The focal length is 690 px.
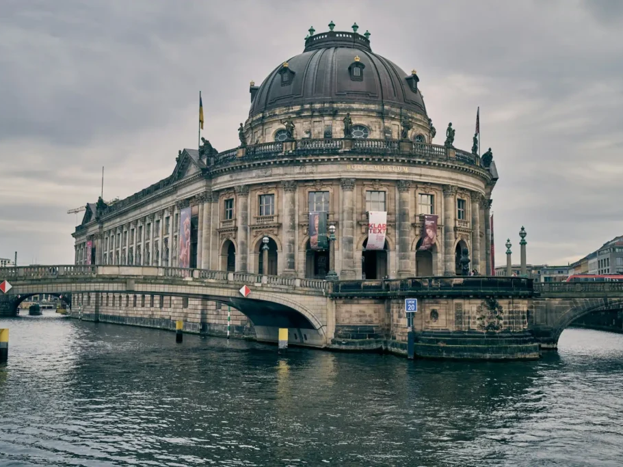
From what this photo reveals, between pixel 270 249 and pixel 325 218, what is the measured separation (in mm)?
9861

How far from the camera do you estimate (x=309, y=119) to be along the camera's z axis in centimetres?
7488

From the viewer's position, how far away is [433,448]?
78.5ft

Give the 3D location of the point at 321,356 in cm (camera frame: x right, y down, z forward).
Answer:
(68, 873, 4927)

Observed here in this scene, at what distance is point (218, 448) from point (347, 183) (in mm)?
42935

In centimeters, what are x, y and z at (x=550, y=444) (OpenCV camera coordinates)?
(856, 756, 2497)

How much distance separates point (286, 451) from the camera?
921 inches

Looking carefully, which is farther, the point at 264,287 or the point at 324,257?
the point at 324,257

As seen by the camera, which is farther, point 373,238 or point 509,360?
point 373,238

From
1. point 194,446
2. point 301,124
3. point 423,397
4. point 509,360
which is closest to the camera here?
point 194,446

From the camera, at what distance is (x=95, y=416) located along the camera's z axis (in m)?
28.2

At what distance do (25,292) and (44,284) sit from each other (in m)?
1.37

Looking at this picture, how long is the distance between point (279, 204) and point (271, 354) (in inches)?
772

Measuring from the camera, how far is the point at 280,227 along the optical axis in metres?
66.8

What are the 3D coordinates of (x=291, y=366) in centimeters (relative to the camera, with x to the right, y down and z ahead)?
(-127, 847, 4436)

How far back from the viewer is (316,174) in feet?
215

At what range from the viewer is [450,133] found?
227 ft

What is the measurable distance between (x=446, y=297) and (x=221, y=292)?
16.5 metres

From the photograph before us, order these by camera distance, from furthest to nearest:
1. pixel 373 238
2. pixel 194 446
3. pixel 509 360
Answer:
pixel 373 238
pixel 509 360
pixel 194 446

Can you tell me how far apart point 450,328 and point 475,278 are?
12.6 feet

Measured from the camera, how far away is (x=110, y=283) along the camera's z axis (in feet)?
161

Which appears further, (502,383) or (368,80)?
(368,80)

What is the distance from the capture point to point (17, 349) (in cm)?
5405
